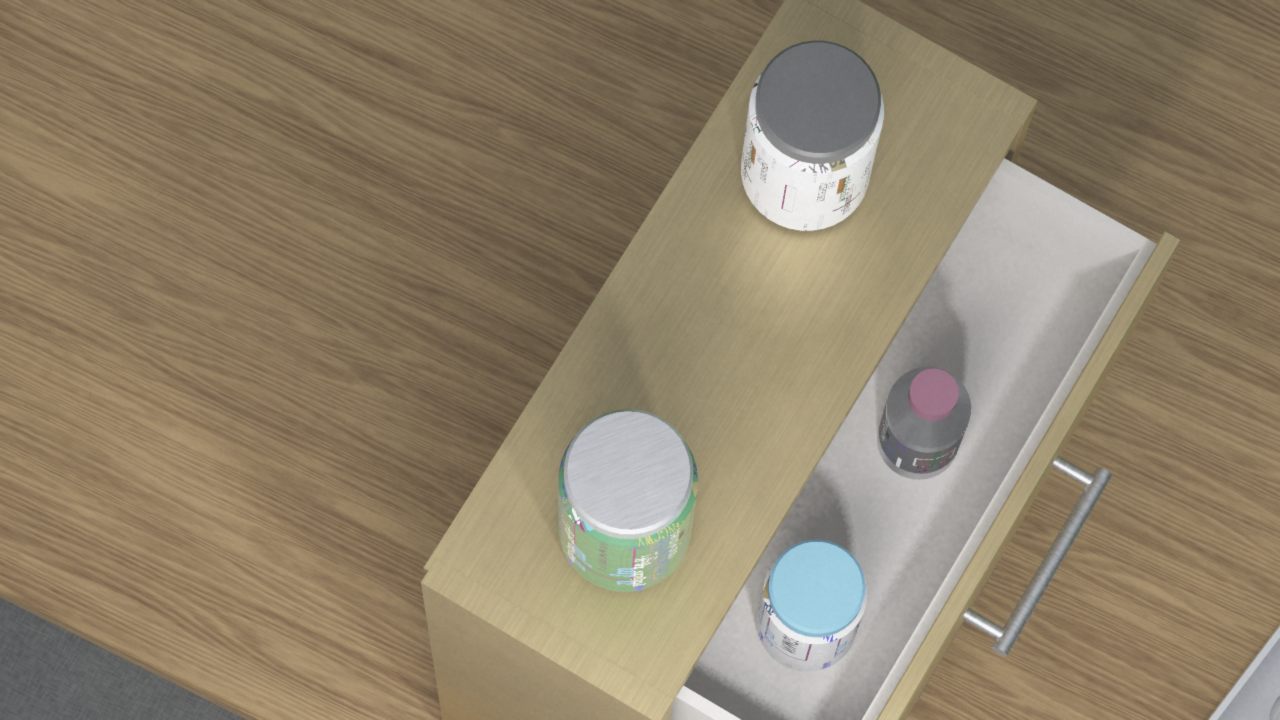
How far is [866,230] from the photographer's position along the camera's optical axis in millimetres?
2251

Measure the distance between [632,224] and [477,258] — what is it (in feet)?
0.39

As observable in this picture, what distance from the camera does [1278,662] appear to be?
2.63m

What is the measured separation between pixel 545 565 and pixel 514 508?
0.04m

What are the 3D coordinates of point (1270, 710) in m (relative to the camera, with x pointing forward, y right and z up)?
(2.623, 0.450, -0.250)

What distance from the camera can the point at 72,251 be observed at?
270.9cm

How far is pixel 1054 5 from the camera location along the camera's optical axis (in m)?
2.78

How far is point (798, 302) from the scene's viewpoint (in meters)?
2.24

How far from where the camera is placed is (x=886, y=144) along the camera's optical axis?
2267mm

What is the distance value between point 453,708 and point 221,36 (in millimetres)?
576

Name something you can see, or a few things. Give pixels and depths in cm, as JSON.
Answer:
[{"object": "bottle", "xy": [923, 423], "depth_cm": 226.7}]

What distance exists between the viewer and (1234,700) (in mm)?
2624

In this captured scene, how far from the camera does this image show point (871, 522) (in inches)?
92.22

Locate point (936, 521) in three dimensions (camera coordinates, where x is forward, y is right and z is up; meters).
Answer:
(2.343, 0.189, -0.103)

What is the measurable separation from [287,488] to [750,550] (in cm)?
56.9

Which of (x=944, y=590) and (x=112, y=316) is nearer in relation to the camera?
(x=944, y=590)

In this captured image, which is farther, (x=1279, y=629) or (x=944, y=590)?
(x=1279, y=629)
